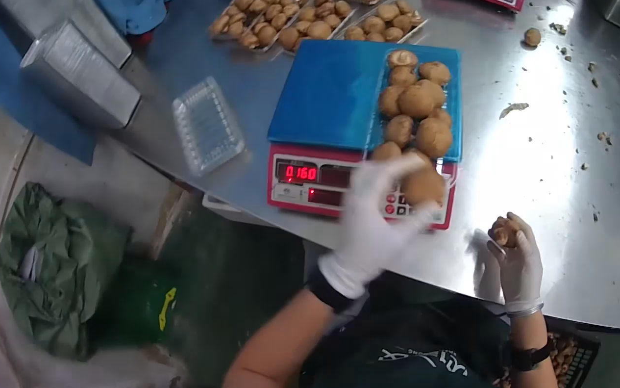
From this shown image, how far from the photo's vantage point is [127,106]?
27.48 inches

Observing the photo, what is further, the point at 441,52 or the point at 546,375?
the point at 441,52

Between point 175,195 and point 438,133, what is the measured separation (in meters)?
1.442

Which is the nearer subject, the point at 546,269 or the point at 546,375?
the point at 546,375

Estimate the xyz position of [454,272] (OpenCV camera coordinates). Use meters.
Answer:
(0.225, 0.131, 0.430)

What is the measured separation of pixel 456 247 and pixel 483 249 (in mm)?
47

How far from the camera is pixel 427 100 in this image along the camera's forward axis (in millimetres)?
362

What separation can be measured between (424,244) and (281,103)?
1.063ft

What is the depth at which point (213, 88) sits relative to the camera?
0.652 metres

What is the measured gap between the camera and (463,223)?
454 millimetres

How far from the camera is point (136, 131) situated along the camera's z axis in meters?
0.695

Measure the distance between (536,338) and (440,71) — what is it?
41.7 centimetres

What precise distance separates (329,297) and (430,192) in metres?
0.155

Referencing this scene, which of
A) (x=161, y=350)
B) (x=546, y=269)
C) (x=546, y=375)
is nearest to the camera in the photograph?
(x=546, y=375)

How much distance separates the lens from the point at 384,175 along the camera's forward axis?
11.45 inches

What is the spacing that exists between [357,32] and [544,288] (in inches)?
25.16

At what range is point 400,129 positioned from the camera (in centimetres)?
36.7

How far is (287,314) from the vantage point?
1.121ft

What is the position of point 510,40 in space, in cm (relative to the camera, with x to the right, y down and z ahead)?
(48.6, -37.7, 55.3)

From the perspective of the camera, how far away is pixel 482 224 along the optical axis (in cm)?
44.4

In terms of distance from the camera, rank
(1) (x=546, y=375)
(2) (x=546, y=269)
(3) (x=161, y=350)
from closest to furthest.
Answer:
1. (1) (x=546, y=375)
2. (2) (x=546, y=269)
3. (3) (x=161, y=350)

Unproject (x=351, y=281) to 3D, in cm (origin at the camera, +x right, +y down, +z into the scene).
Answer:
(4.2, 9.2, 30.7)
